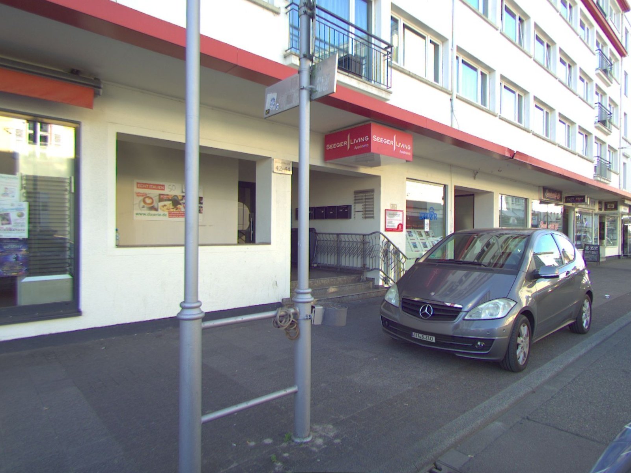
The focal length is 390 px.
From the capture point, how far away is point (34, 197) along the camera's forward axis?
493cm

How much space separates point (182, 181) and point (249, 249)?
2397 millimetres

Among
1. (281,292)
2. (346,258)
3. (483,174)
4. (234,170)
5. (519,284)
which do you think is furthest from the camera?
(483,174)

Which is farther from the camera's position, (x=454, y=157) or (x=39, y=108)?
(x=454, y=157)

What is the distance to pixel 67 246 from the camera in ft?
16.8

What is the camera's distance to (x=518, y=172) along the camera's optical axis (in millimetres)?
12803

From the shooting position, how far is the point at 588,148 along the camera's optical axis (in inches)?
819

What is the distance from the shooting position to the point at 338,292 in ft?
26.9

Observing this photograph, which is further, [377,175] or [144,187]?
[377,175]

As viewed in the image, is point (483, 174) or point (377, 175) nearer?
point (377, 175)

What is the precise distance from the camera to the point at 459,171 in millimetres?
11343

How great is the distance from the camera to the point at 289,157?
7228 millimetres

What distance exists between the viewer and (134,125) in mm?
5452

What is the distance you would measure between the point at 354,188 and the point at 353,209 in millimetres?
478

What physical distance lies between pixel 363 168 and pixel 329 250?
2.53 meters

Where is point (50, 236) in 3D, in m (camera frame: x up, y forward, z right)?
(0.00, 5.00, -3.34)

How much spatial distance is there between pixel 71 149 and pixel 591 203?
2270 cm

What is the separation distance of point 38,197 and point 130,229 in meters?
2.43

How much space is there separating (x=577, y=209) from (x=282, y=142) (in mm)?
17819

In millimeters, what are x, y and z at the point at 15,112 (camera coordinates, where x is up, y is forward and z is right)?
(1402, 4640, -3514)

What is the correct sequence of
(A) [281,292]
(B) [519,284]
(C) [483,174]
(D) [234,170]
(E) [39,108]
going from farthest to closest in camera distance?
(C) [483,174], (D) [234,170], (A) [281,292], (E) [39,108], (B) [519,284]

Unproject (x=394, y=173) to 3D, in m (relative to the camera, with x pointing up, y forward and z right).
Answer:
(1.45, 9.31, 1.91)

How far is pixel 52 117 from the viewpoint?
4916 mm
